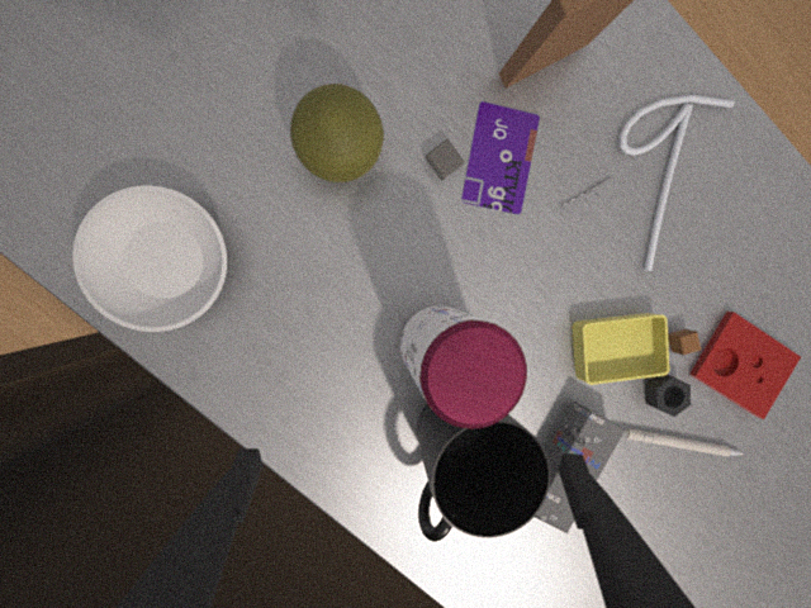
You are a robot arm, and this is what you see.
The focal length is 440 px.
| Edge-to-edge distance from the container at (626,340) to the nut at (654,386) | 6 mm |
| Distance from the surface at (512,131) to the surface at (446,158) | 66 mm |
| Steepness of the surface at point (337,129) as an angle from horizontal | 11° |
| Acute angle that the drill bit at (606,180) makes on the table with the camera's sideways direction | 30° |
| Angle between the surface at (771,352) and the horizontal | 0° |
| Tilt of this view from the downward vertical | 8° |
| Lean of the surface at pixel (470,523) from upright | 1° |
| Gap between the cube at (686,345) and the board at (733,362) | 16 mm |
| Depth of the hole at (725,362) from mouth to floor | 7 mm |
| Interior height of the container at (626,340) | 17 mm |
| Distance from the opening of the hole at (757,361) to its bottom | 4 mm |
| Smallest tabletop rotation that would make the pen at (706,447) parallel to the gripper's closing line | 11° |
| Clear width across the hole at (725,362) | 27 mm |
